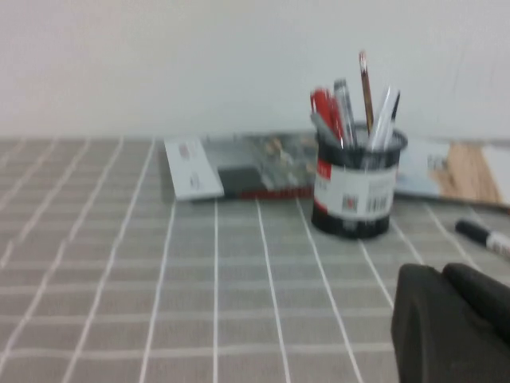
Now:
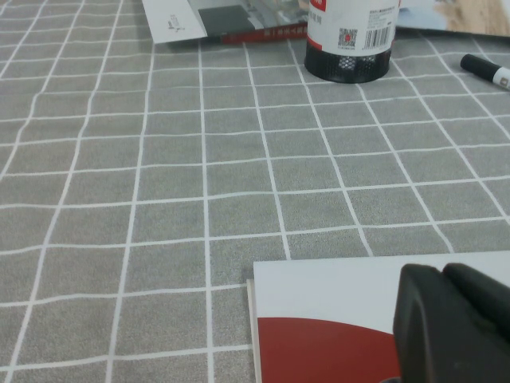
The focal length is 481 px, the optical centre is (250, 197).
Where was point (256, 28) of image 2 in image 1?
[268, 189]
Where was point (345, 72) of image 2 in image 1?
[348, 231]
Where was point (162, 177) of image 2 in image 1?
[176, 326]
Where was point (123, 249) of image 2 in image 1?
out of view
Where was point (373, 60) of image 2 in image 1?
[373, 223]
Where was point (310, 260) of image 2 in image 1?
out of view
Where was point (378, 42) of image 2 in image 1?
[378, 208]
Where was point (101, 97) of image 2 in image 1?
[124, 245]
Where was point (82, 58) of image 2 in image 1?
[109, 208]
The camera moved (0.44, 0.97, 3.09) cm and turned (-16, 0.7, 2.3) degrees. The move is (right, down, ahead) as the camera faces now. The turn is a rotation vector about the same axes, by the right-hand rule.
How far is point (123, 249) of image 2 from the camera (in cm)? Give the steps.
In image 1: out of view, so can't triangulate
Depth ≈ 30.1 cm
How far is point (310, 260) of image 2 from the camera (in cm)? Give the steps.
In image 1: out of view, so can't triangulate
Depth ≈ 28.4 cm
